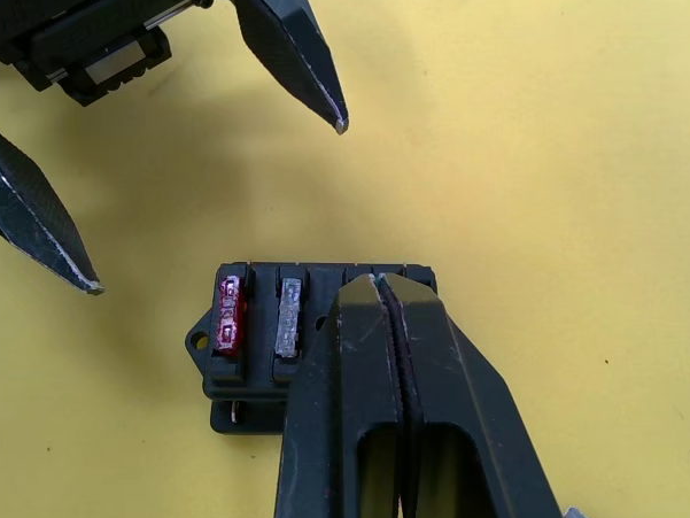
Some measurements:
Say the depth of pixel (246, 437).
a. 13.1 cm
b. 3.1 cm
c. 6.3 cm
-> a
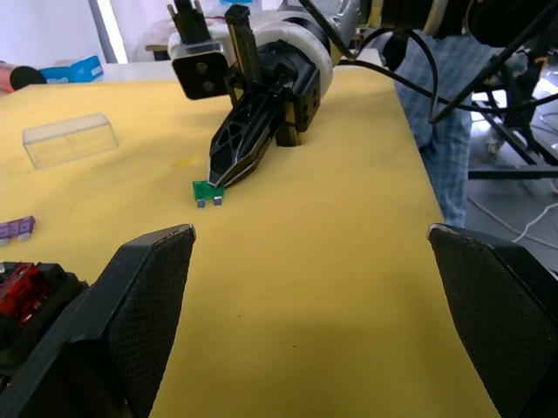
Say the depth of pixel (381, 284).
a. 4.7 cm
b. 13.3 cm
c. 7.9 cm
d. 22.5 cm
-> b
